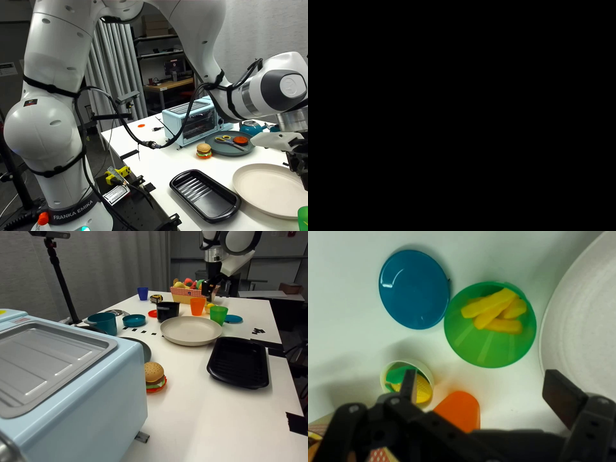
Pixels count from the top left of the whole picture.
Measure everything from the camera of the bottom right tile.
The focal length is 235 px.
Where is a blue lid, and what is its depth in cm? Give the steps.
Position in the image: (414, 289)
Endpoints: (393, 253), (434, 325)
Apparent span = √((434 - 393)² + (325 - 253)²) = 83 px
Actual span ≈ 9.5 cm
Distance = focal length × actual span / apparent span = 235 × 9.5 / 83 = 26.9 cm
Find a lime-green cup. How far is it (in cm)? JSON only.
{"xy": [489, 347], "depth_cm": 22.8}
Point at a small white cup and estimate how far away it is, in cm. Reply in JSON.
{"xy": [384, 375], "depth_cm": 32.2}
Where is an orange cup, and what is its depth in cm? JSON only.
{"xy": [462, 410], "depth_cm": 28.1}
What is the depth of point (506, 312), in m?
0.231
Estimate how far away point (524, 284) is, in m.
0.241
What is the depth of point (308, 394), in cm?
47.8
